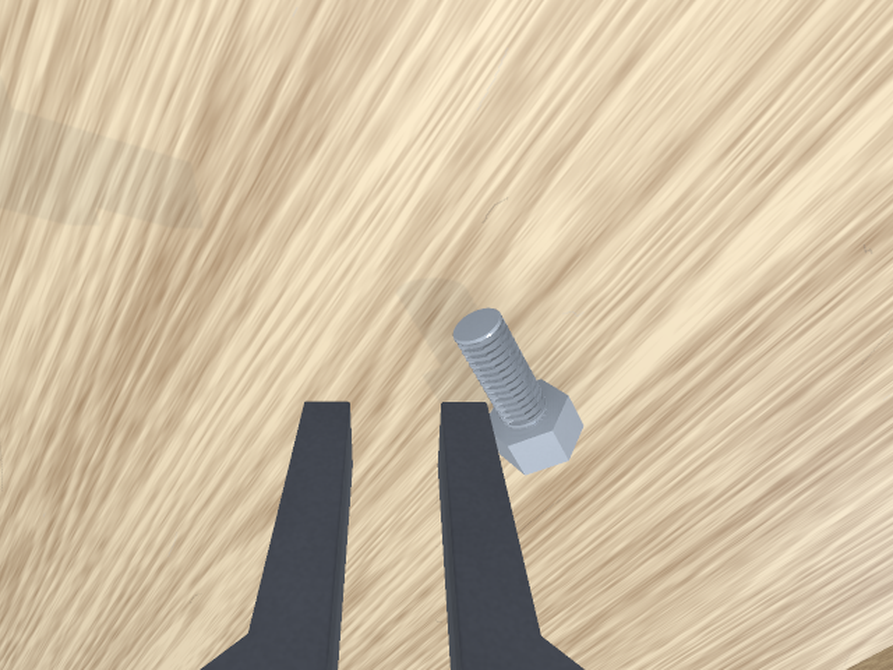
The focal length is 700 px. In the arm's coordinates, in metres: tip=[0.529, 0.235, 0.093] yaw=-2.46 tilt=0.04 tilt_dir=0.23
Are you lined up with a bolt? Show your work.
Bolt: at (516, 395)
Where the gripper would land: (403, 271)
Error right in the picture ≈ 0.026 m
Error up in the picture ≈ -0.022 m
Picture right, in the arm's axes = (cos(yaw), sin(yaw)) = (cos(-2.46), sin(-2.46)) = (-0.777, -0.630)
Picture up, in the arm's axes = (-sin(yaw), cos(yaw)) = (0.630, -0.777)
Move = error right × picture right + error up × picture up = 0.026 × (-0.777, -0.630) + (-0.022) × (0.630, -0.777) = (-0.034, 0.001) m
New position = tip + move = (0.529, 0.235) + (-0.034, 0.001) = (0.495, 0.236) m
Length of the move = √((-0.034)² + 0.001²) = 0.034 m
Lined up (within 0.02 m)? 0.034 ≥ 0.02, so no
